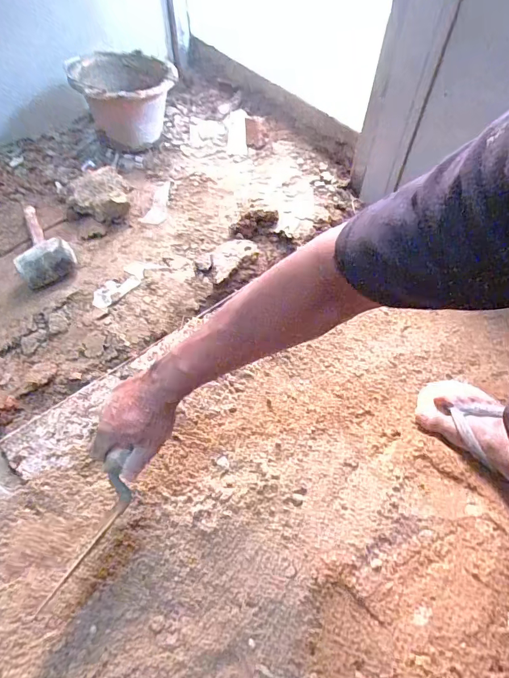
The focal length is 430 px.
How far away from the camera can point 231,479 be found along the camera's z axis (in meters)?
0.623

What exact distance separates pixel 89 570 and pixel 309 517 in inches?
11.60

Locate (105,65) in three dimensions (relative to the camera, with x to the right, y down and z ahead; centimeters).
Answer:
(-37.9, -69.6, 110.0)

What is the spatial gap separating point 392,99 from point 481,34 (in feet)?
0.547

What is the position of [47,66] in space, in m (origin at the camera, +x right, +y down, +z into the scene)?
(-0.573, -0.755, 1.198)

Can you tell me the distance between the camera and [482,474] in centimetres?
62.2

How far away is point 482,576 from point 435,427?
7.79 inches

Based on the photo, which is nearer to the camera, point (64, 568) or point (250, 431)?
point (64, 568)

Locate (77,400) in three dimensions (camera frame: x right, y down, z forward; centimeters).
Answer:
(-27.8, 9.6, 67.9)

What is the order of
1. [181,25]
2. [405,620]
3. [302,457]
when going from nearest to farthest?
[405,620]
[302,457]
[181,25]

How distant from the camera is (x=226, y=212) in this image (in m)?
1.000

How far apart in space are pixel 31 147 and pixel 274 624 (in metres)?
1.226

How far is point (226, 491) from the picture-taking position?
608 millimetres

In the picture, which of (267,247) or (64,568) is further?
(267,247)

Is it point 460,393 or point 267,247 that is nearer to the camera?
point 460,393

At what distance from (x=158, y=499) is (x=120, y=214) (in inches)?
24.73

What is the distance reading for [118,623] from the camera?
1.740 feet

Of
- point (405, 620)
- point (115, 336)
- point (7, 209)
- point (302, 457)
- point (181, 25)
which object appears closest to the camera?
point (405, 620)

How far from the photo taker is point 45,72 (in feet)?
3.983

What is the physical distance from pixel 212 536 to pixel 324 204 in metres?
0.755

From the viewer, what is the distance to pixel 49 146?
113.2 centimetres

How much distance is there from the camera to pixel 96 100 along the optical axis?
1000 millimetres

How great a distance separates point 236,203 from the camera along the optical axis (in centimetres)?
100.7
